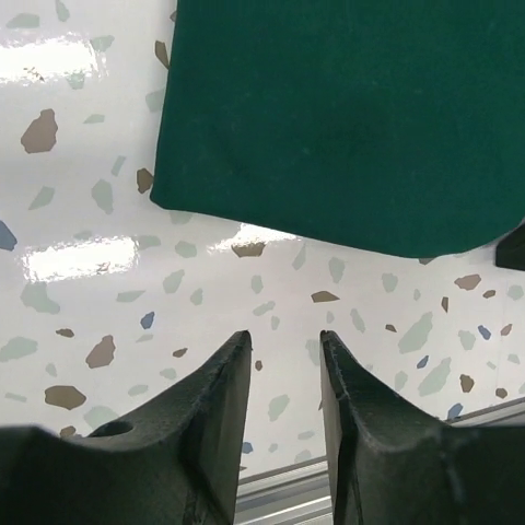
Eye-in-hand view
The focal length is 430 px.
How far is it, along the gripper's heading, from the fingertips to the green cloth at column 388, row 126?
5.4 in
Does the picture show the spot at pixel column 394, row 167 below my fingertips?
no
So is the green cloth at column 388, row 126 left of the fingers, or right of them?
right
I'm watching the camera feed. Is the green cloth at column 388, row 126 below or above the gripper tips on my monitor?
above
